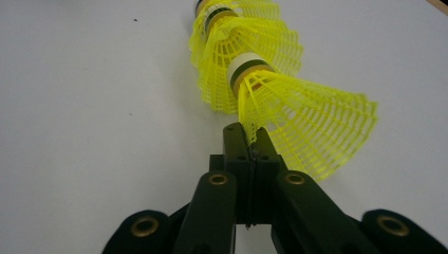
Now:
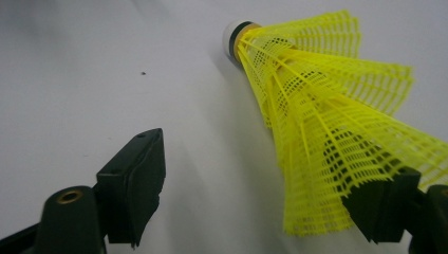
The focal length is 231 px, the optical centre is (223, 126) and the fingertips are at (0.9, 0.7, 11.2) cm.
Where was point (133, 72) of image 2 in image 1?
[127, 18]
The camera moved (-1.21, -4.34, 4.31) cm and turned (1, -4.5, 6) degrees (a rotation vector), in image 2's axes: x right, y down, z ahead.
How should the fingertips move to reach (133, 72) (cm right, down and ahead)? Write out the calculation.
Match in image 1: (127, 18)
Lens distortion: small
Corrected for the turn = (127, 18) rotated by (-1, 4.5, -6) degrees = (138, 35)
Disparity in y = 35 - 72 = -37 px
Pixels from centre = 35 - 126 = -91 px
Depth = (focal length * move down - pixels from centre * move ahead) / disparity = (231 * (-4.34) - (-91) * 4.31) / (-37) = (-1002.54 - (-392.21)) / (-37) = -610.33 / (-37) = 16.5 cm
Right of the camera = (x - centre x) * depth / focal length = (133 - 223) * 16.5 / 231 = -6.4 cm
Down from the camera = (y - centre y) * depth / focal length = (72 - 126) * 16.5 / 231 = -3.9 cm
Offset = (right, down, depth) - fingertips = (-6.4, -3.9, 16.5) - (0.9, 0.7, 11.2) = (-7.3, -4.6, 5.3) cm
If I closed now, would that point be between the fingertips? no
